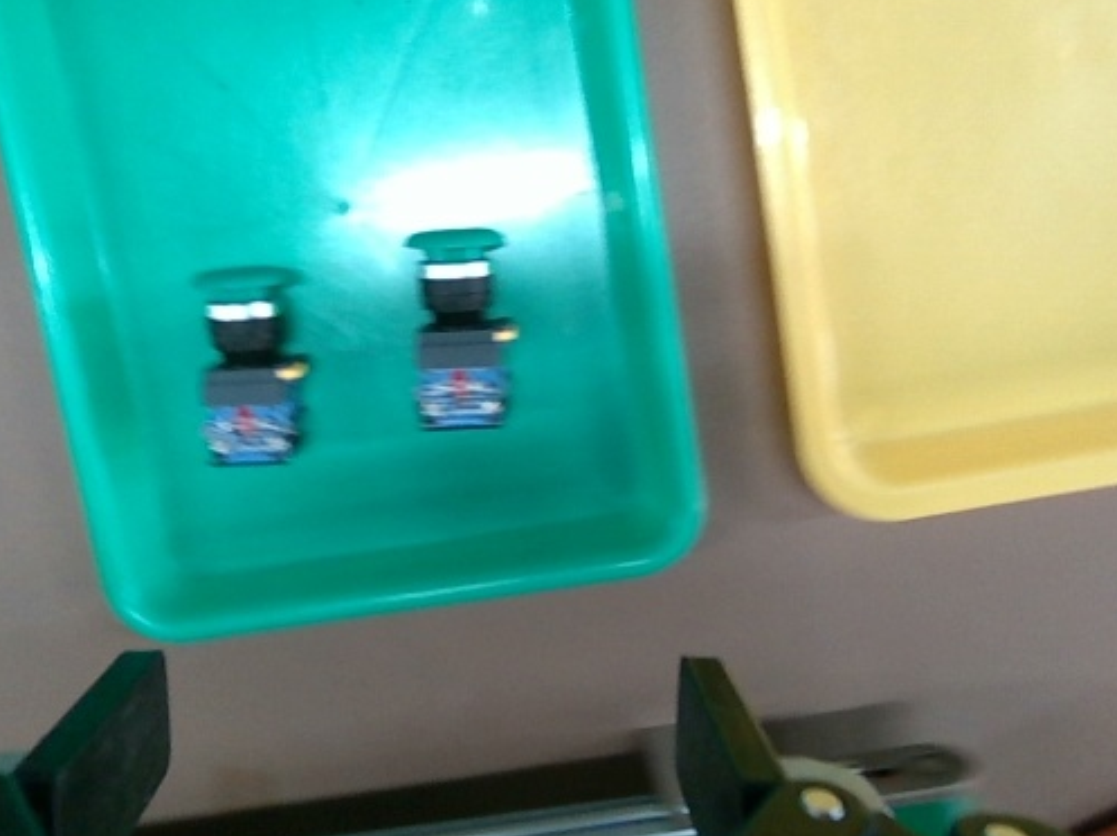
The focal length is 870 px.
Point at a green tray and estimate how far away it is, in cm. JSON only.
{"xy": [275, 43], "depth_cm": 35.2}
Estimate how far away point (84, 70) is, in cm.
35.7
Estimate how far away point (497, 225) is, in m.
0.36
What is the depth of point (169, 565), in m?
0.38
